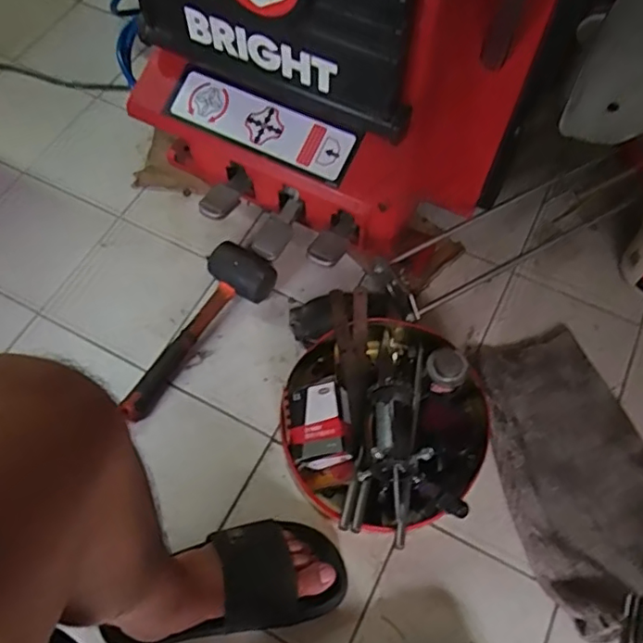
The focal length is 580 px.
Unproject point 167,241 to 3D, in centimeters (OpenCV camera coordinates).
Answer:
(-24.3, -12.6, 90.9)

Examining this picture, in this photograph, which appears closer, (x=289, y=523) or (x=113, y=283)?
(x=289, y=523)

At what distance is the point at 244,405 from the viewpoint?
0.787 meters

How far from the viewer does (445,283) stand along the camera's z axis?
88.8cm

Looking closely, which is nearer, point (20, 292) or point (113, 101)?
point (20, 292)

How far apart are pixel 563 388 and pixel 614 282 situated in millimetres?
208

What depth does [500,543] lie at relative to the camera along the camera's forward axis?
2.315ft

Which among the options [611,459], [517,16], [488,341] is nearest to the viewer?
[517,16]

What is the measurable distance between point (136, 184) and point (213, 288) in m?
0.255

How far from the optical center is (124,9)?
1043mm

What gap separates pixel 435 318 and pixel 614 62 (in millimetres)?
387

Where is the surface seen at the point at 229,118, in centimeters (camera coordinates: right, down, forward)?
(-11.2, -24.6, 70.0)

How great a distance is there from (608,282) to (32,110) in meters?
1.001

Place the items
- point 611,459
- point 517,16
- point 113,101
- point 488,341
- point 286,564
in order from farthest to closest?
point 113,101 → point 488,341 → point 611,459 → point 286,564 → point 517,16

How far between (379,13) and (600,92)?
35.0 cm

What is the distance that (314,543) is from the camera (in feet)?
2.250

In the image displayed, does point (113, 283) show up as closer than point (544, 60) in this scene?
No

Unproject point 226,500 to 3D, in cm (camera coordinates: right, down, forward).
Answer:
(-12.0, 22.7, 73.0)

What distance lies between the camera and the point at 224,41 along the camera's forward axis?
0.647 meters

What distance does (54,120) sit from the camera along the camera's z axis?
1024mm

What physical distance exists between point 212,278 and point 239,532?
0.360 meters

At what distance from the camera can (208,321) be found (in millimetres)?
822

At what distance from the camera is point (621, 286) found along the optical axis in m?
0.876
